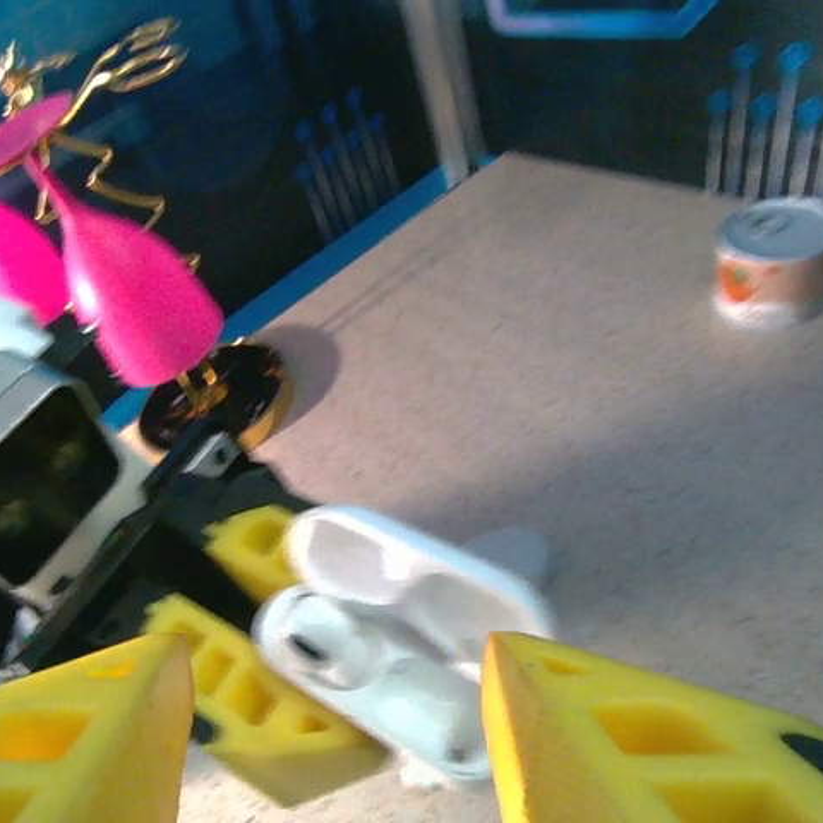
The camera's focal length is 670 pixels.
**Question:** my fingertips and the case located at (419, 643), less than 0.08 metres apart? Reply YES or NO.
**Answer:** YES

